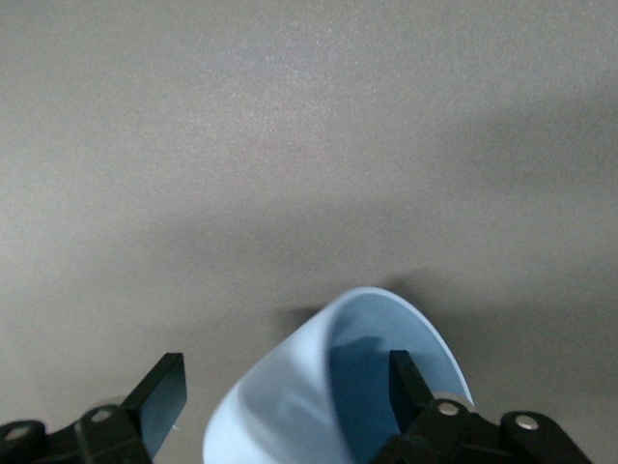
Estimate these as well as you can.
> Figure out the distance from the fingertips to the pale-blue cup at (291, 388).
Approximately 45 mm.
